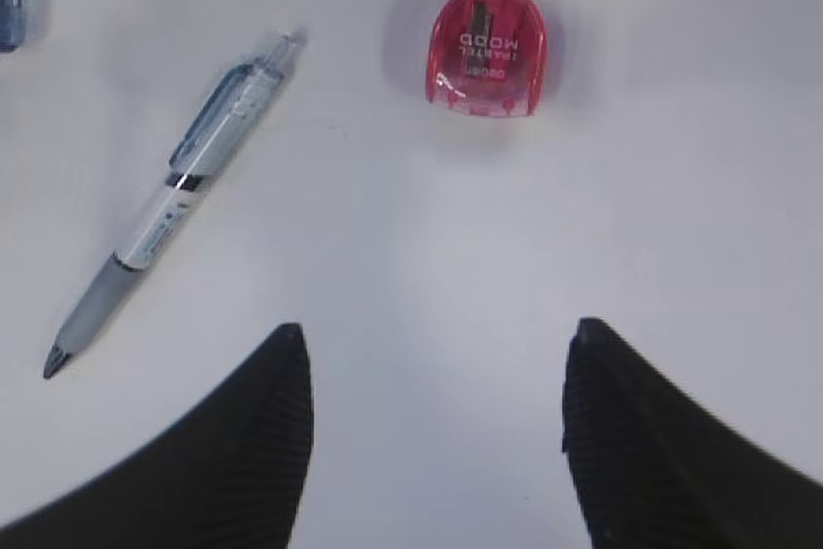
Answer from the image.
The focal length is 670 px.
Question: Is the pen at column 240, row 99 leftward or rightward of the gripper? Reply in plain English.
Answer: To bring the tool in line with the pen at column 240, row 99, nudge it left.

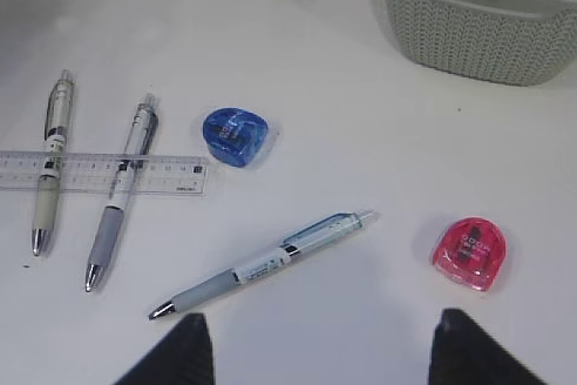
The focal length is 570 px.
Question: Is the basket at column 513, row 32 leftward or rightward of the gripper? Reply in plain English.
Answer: To bring the tool in line with the basket at column 513, row 32, nudge it right.

